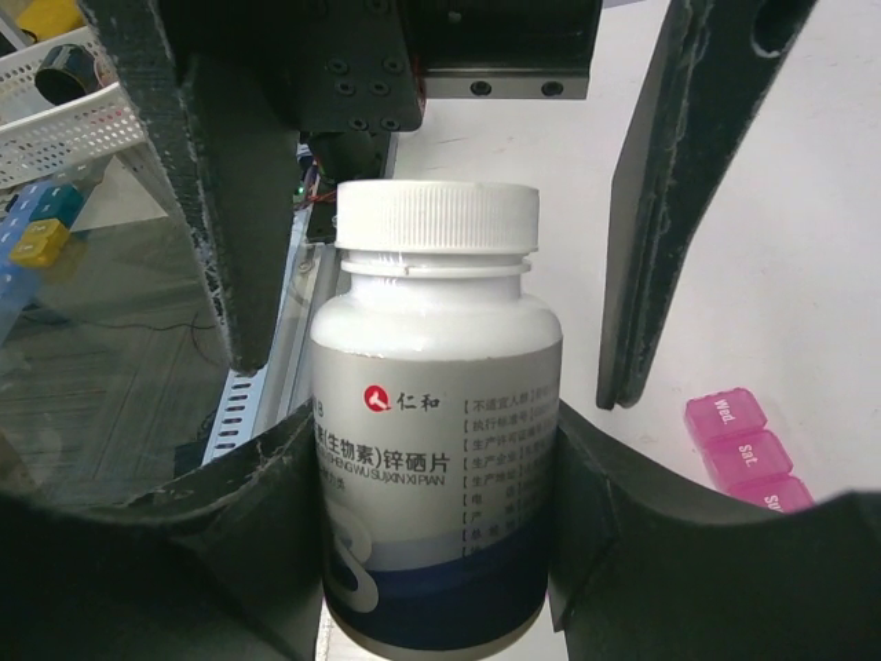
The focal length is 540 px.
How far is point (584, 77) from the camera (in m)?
0.14
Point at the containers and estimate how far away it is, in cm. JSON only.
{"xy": [744, 448], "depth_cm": 30.7}
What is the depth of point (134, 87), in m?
0.11
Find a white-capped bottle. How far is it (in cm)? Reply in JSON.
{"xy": [441, 358], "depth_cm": 8.8}
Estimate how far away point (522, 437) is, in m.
0.10
